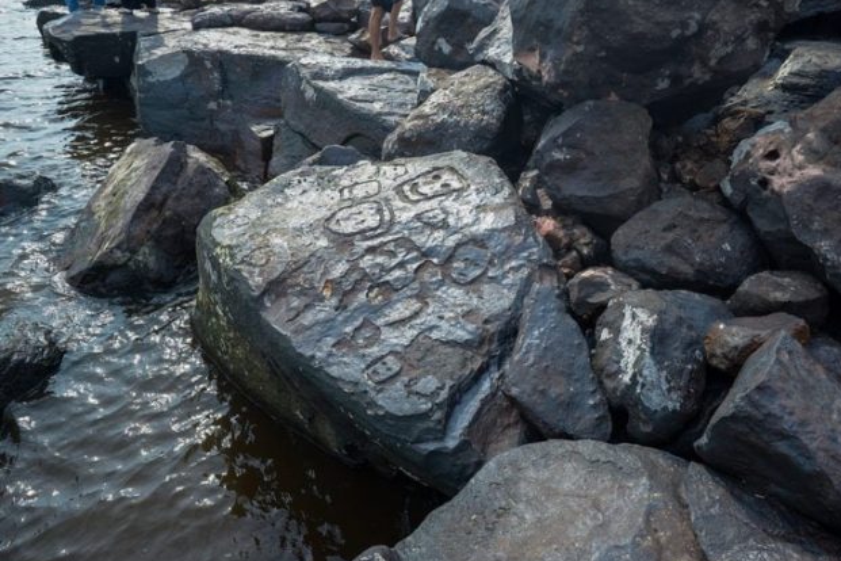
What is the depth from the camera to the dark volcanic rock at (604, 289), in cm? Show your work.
Opposite edges: (575, 315), (631, 276)
Physical span across the view ≈ 36.5 cm
Apparent span = √((631 − 575)² + (315 − 276)²) = 68 px
Focal length ≈ 670 px
Depth = focal length × physical span ÷ apparent span = 670 × 36.5 ÷ 68 = 359.6 cm
